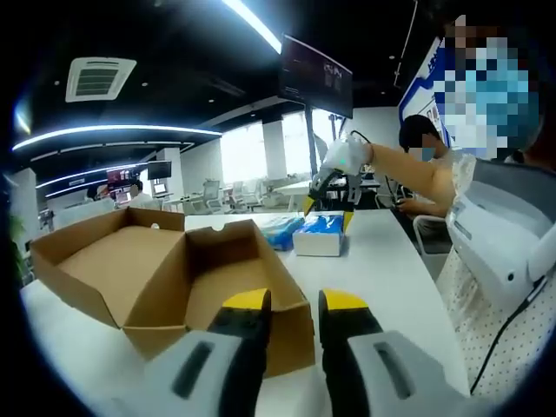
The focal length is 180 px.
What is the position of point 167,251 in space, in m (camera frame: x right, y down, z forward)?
(-0.186, 0.060, 0.225)

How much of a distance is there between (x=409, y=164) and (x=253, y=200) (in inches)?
161.74

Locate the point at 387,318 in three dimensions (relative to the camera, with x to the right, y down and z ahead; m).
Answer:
(0.121, 0.134, 0.177)

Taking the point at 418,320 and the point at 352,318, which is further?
the point at 418,320

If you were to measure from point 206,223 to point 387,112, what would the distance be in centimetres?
463.0

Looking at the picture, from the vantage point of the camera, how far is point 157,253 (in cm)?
21.1

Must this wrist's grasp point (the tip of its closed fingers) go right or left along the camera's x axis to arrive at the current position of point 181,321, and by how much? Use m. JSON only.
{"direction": "left", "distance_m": 0.148}

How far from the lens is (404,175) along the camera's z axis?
1.262 ft

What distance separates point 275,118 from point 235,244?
486.9 centimetres

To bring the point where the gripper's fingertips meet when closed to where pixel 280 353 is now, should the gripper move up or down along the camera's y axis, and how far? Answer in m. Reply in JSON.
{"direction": "down", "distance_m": 0.056}

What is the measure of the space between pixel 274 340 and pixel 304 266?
250mm

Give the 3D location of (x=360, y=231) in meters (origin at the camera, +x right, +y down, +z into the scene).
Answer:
(0.199, 0.058, 0.497)

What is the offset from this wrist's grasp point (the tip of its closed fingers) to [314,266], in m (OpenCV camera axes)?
(0.048, 0.057, 0.220)

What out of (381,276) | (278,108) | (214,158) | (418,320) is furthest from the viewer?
(214,158)

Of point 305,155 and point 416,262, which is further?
point 305,155

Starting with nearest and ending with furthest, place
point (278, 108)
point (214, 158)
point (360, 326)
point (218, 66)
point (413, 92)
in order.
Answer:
point (360, 326), point (218, 66), point (413, 92), point (278, 108), point (214, 158)

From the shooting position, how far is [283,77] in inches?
24.98

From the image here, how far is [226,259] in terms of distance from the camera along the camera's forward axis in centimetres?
37.2

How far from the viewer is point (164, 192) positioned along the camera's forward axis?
298.0 cm

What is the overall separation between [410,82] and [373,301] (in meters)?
3.866

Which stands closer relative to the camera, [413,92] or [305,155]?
[413,92]

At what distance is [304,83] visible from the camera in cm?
71.0

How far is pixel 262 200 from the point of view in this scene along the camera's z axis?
14.034 ft

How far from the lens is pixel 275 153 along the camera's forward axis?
4648mm

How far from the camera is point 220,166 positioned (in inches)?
199.79

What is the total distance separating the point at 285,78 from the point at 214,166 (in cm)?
511.4

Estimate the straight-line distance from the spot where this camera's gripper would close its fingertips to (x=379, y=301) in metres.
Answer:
0.172
